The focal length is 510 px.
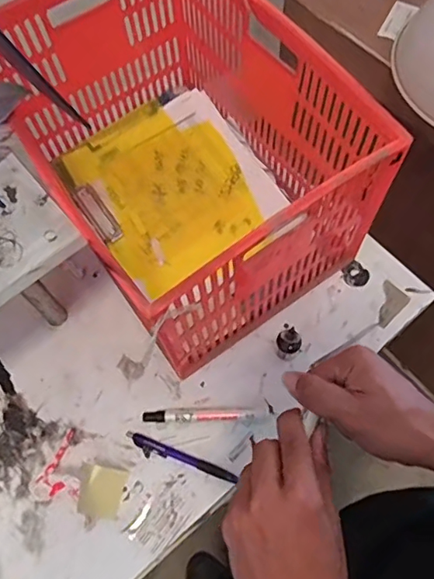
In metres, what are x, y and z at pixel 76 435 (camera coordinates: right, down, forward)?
(-0.164, 0.169, 0.596)

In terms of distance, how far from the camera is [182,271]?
2.109 feet

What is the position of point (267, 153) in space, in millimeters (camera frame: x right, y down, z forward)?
(70, -189, 699)

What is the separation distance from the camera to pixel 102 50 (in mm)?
633

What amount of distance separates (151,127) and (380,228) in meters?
0.507

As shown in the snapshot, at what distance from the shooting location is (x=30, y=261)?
1.411ft

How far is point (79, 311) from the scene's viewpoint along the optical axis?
2.143 ft

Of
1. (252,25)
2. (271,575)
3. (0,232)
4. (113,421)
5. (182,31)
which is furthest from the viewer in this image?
(182,31)

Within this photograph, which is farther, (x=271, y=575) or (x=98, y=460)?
(x=98, y=460)

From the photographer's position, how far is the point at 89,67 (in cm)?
64.1

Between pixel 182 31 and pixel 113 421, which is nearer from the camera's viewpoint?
pixel 113 421

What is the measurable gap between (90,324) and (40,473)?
0.181 m

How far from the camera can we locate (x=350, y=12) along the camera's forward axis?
0.779 meters

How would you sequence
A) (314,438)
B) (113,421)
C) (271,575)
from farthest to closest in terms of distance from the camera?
(113,421), (314,438), (271,575)

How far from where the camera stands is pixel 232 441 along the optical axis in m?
0.592

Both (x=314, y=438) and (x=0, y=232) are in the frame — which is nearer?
(x=314, y=438)

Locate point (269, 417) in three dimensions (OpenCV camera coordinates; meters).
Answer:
(0.059, 0.147, 0.586)

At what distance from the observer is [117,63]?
66.5cm

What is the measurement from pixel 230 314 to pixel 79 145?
362mm

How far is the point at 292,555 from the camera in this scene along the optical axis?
1.050ft

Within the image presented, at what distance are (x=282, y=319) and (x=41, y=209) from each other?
0.327 meters

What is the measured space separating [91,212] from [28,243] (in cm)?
24.7

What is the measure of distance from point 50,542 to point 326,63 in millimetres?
573
